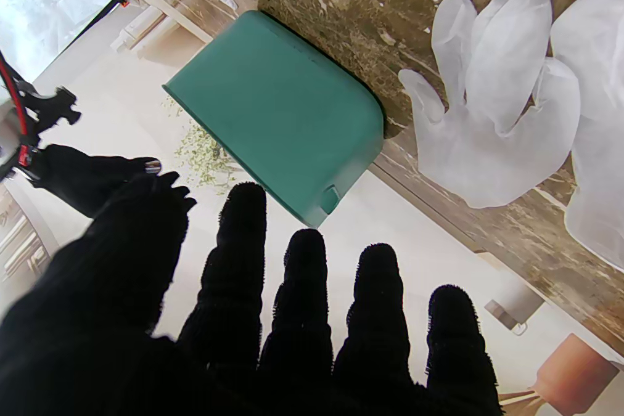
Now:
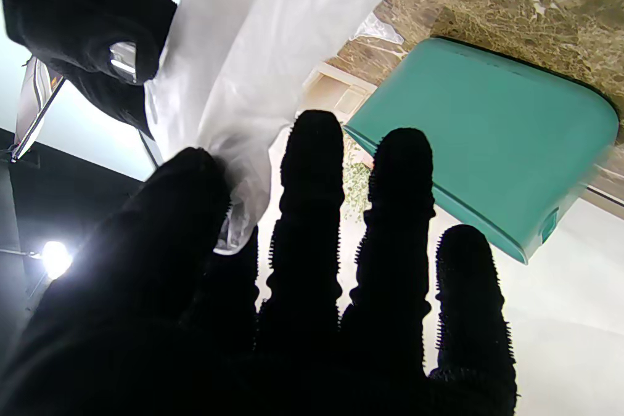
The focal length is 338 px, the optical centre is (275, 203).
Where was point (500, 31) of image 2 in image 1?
[303, 18]
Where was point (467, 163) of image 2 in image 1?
[265, 139]
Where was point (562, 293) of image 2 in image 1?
[354, 252]
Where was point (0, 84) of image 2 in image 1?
out of view
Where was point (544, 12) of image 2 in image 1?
[326, 8]
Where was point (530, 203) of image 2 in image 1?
[310, 180]
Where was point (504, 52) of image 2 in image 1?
[308, 39]
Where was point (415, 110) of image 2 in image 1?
[230, 81]
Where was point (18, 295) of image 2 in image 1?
out of view
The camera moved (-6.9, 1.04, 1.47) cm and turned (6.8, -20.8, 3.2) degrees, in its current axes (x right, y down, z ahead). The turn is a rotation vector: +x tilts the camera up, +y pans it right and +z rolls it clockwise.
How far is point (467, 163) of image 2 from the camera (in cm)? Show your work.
In image 1: (265, 139)
Lens distortion: small
With the camera's turn undone = (265, 139) rotated by (-6.8, 20.8, -3.2) degrees = (389, 175)
Shift in x = 389 - 467 = -78 px
Pixels from centre = 389 - 275 = 114 px
Depth = (focal length × move right - pixels from centre × move ahead) / shift = (338 × (-6.9) - 114 × 1.47) / (-78) = (-2332.2 - 167.58) / (-78) = -2499.78 / (-78) = 32.0 cm
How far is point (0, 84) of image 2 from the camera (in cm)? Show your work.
In image 1: out of view, so can't triangulate
Depth by eye ≈ 240.2 cm
